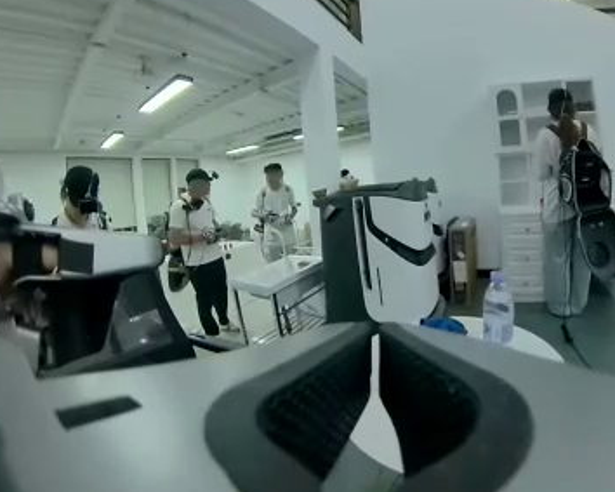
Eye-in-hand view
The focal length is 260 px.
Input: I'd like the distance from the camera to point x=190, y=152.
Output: Looks like 5.88 m.
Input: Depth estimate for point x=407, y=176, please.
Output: About 2.45 m.
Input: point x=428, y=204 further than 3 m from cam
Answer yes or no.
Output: No
